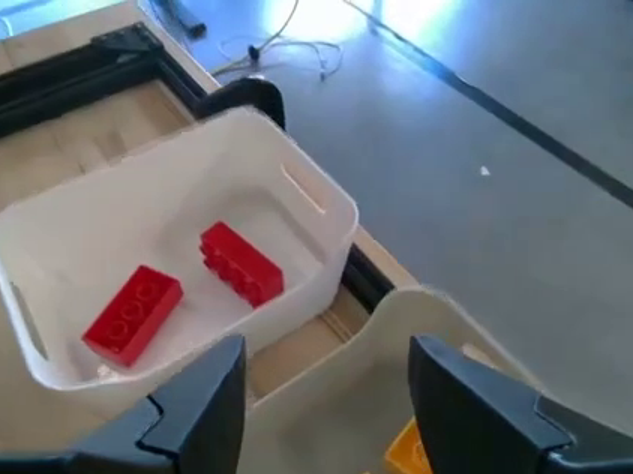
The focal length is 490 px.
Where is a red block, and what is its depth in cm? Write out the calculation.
Position in the image: (132, 317)
Edge pixels: (102, 356), (163, 275)
Span in the image = sqrt((163 - 102)**2 + (356 - 275)**2) = 101 px
Actual span ~ 6.6 cm
Distance from the camera = focal length * actual span / span in the image = 490 * 6.6 / 101 = 32.0 cm
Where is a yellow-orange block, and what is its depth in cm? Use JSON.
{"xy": [405, 458], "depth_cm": 26.2}
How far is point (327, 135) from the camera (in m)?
1.763
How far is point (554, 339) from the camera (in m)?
1.258
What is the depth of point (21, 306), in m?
0.281
